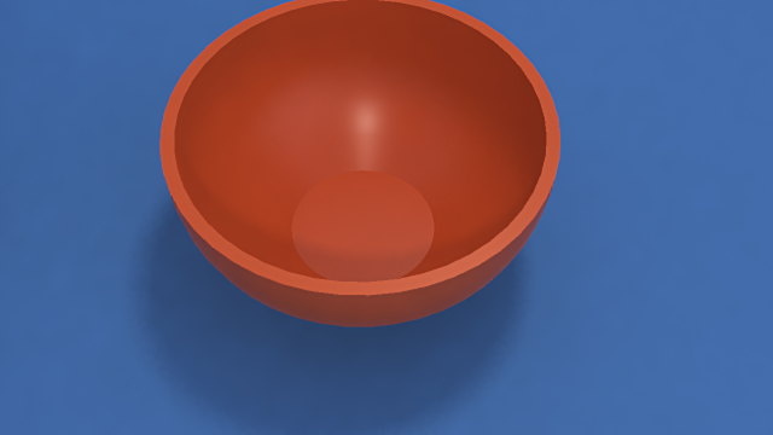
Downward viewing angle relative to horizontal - 54°
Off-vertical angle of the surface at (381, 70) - 27°
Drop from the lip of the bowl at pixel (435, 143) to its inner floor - 5 centimeters
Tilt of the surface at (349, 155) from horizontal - 35°
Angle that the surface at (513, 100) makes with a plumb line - 10°
